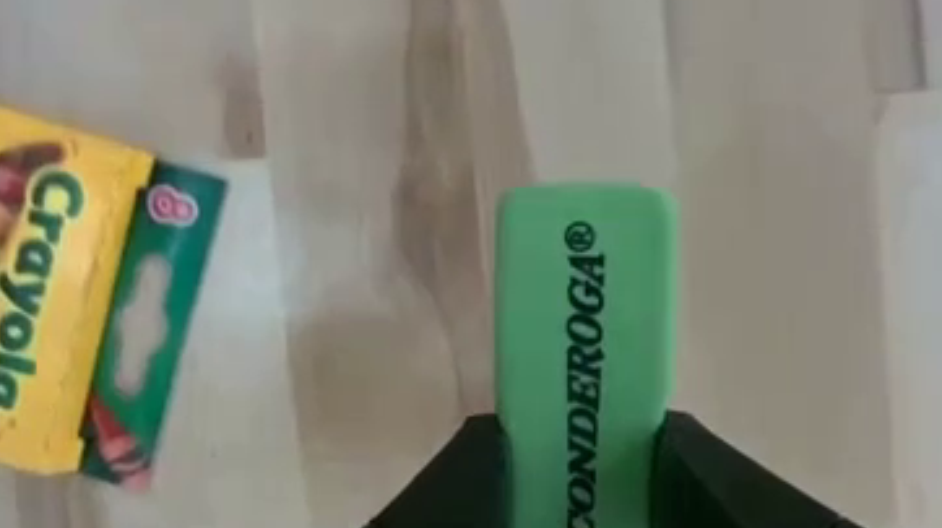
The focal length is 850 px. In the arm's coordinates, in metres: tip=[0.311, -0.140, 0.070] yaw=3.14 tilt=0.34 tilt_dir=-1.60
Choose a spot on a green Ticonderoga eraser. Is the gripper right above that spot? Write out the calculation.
Green Ticonderoga eraser: at (578, 386)
Spot straight below the gripper: (591, 461)
Offset right in the picture ~ -0.002 m
Offset up in the picture ~ 0.010 m
Picture right, in the arm's axes = (cos(yaw), sin(yaw)) = (cos(3.14), sin(3.14)) = (-1.000, 0.002)
Picture up, in the arm's axes = (-sin(yaw), cos(yaw)) = (-0.002, -1.000)
Move = offset right * picture right + offset up * picture up = -0.002 * (-1.000, 0.002) + 0.010 * (-0.002, -1.000) = (0.002, -0.010) m
New position = tip + move = (0.311, -0.140) + (0.002, -0.010) = (0.313, -0.150) m
Length of the move = sqrt(0.002**2 + (-0.010)**2) = 0.010 m
Lined up (within 0.02 m)? 0.010 < 0.02, so yes
